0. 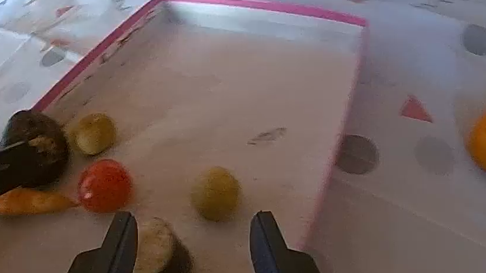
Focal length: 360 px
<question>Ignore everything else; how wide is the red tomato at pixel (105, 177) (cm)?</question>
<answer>3.0 cm</answer>
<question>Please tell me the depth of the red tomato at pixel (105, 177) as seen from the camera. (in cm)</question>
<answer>18.6 cm</answer>
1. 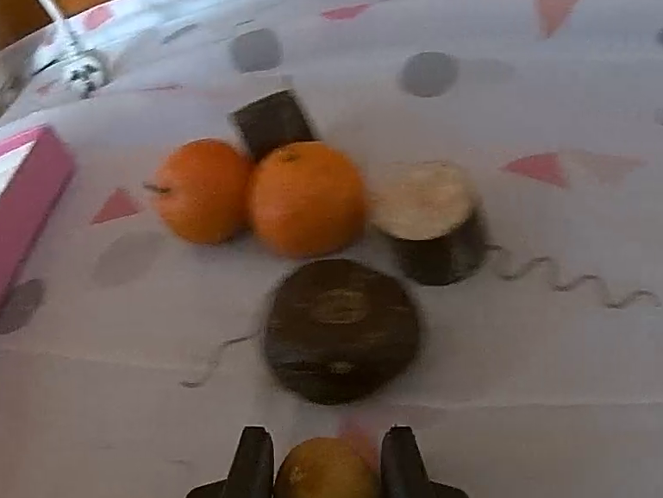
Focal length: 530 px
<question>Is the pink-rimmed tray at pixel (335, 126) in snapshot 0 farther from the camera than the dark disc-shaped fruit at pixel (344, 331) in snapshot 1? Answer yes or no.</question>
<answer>yes</answer>
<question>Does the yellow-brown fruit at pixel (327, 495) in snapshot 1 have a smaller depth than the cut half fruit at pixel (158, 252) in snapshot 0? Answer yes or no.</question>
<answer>yes</answer>
